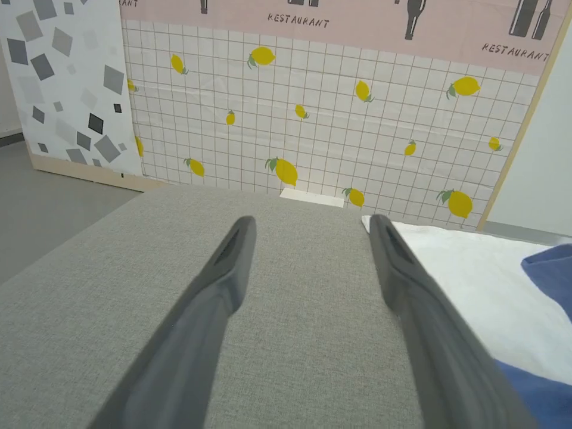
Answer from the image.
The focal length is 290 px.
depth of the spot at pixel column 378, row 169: 37.4 inches
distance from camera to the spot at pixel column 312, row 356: 10.1 inches
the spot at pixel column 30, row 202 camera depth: 45.5 inches
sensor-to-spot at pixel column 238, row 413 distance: 8.6 inches
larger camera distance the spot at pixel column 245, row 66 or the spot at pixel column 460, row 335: the spot at pixel column 245, row 66
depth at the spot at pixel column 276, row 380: 9.4 inches
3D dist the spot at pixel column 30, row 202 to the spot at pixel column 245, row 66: 39.4 inches
